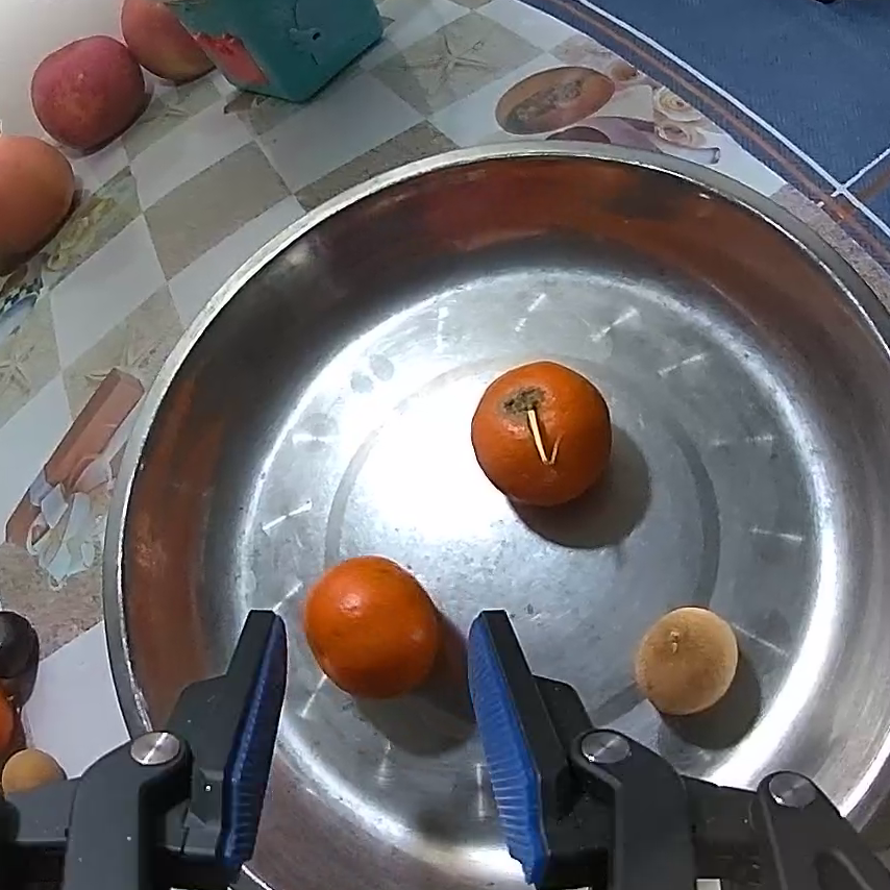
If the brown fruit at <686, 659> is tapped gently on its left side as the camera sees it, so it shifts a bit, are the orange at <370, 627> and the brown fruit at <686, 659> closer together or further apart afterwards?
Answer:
Further apart
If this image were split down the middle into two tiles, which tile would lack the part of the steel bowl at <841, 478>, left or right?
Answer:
Left
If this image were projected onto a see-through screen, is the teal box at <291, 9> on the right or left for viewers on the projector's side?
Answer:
Left
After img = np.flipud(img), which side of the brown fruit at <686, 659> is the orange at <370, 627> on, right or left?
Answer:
Left
